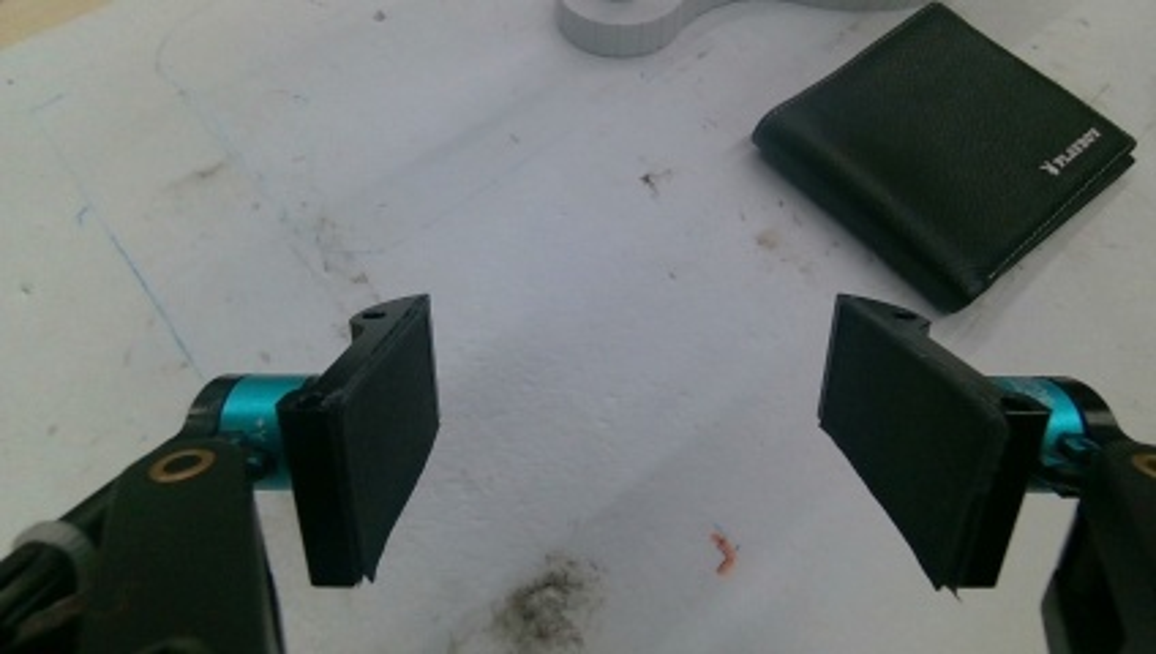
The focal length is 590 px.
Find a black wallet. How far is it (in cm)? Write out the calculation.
Pixel: (936, 143)
Edges: (846, 63), (1048, 234)
Span in the image = sqrt((1048 - 846)^2 + (234 - 63)^2) = 265 px
Real span ≈ 9.7 cm
Depth = focal length * real span / span in the image = 590 * 9.7 / 265 = 21.6 cm
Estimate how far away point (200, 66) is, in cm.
25.6
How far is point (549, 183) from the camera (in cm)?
22.9
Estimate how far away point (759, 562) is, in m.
0.171
